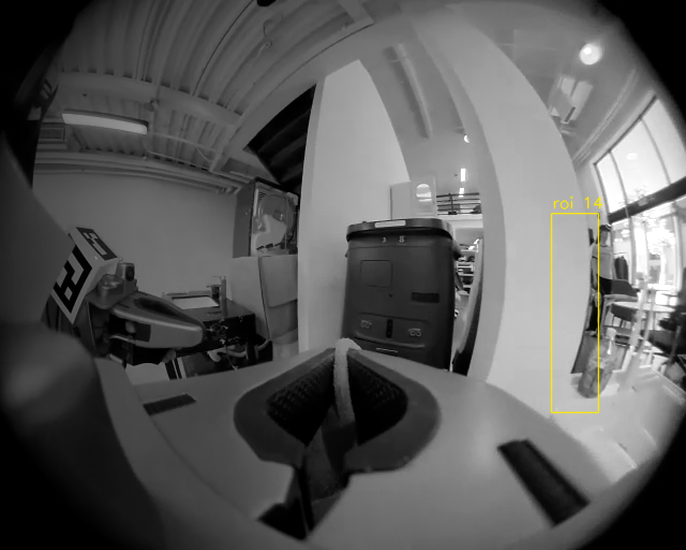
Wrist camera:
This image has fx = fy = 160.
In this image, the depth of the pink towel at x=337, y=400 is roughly 3.6 in.
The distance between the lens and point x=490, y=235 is 13.0 in.
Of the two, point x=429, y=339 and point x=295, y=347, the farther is point x=295, y=347.
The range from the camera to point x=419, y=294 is 25.2 in.
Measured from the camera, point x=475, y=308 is 30.2 in away.
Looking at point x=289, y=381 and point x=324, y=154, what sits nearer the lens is point x=289, y=381.
